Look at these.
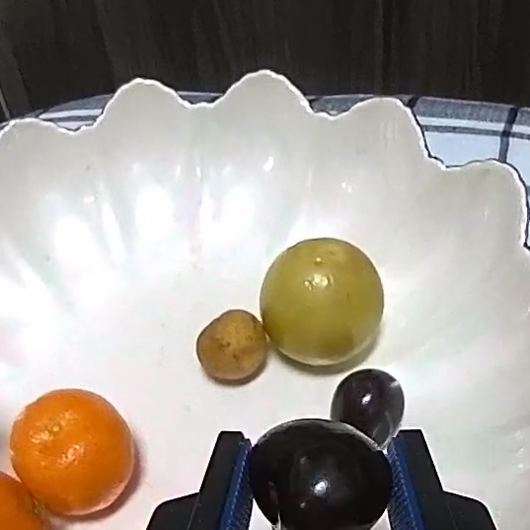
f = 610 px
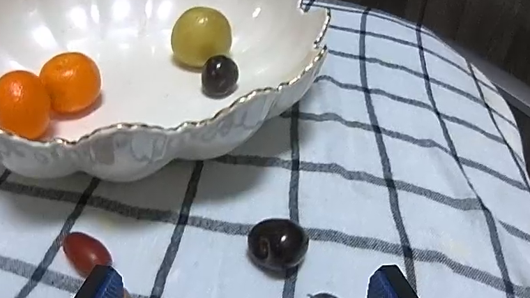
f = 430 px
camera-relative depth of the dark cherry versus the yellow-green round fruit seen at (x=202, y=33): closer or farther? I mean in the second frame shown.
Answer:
closer
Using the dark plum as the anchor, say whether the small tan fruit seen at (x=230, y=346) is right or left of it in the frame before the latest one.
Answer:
left
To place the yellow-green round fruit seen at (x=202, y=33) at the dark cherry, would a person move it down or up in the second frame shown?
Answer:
down
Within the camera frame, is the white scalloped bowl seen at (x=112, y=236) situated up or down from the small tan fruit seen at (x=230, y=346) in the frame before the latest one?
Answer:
up
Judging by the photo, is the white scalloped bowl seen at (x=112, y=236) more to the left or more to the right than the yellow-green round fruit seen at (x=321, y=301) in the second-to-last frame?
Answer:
left
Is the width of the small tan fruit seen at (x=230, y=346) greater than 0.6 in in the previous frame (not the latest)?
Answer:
yes
